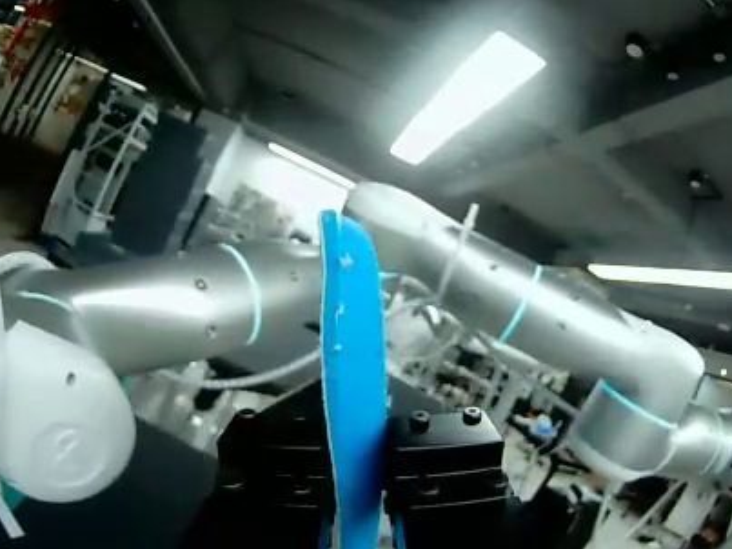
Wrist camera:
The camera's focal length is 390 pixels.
> What depth does the camera see the surface at column 544, row 93 at, in feet? Round it.
~8 feet
> Could you check if the surface at column 625, row 359 is closer to the camera than 0.8 feet? (Y/N)
N
> what's the real distance the surface at column 544, row 93 to the surface at column 633, row 509
Answer in feet. Round it.
~13 feet
> whats closer to the camera the surface at column 166, row 26 or the surface at column 544, row 20
The surface at column 544, row 20
> Guess how far the surface at column 634, row 439 is from the lens. Answer in feet. Round it.
~1 foot
> Compute the norm of the vector from the surface at column 455, row 164 to the surface at column 625, row 359. Answer in feet. Round it.
~13 feet
> the depth at the surface at column 633, row 509, in feet? Round it.
~8 feet
